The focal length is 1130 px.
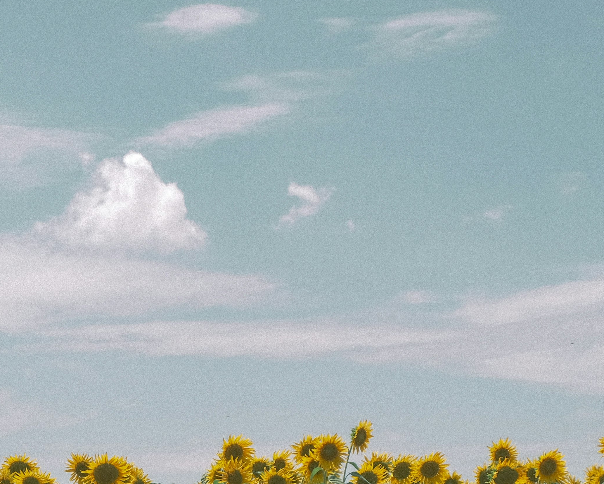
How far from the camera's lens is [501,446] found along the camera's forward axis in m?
8.00

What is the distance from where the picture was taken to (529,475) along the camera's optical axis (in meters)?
7.50

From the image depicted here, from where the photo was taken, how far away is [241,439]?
664 centimetres

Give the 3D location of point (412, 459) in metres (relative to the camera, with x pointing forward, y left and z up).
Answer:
(7.57, -0.75, -1.47)

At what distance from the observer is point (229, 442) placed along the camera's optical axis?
6.63 meters

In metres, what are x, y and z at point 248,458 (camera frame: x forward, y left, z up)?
(6.57, 0.31, -1.27)

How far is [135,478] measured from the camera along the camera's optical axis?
6.91 metres

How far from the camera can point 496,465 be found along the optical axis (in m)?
7.93

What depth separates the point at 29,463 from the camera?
827 cm

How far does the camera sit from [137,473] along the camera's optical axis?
693cm

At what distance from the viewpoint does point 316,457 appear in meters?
6.43

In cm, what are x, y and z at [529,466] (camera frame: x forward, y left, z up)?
(753, -155, -152)
